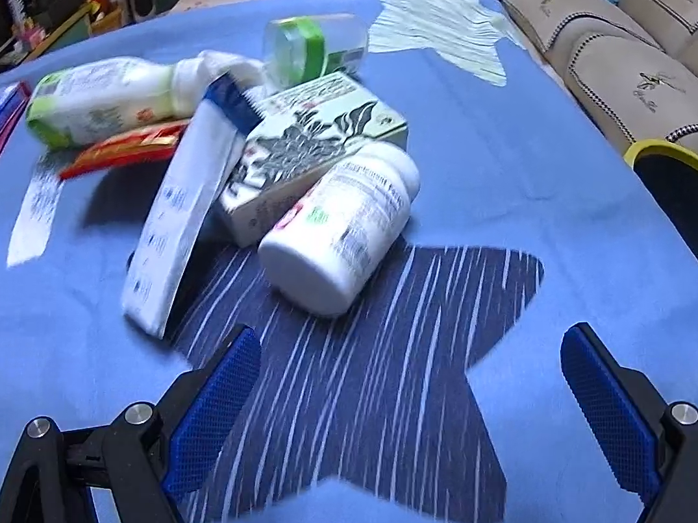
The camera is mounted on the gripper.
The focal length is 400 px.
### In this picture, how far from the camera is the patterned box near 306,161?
That's 0.197 m.

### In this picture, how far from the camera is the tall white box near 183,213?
That's 0.154 m.

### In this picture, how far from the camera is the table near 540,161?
That's 0.275 m.

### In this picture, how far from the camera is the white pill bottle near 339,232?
That's 0.161 m.

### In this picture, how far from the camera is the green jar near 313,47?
That's 0.255 m.

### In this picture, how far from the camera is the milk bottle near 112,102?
That's 0.196 m.

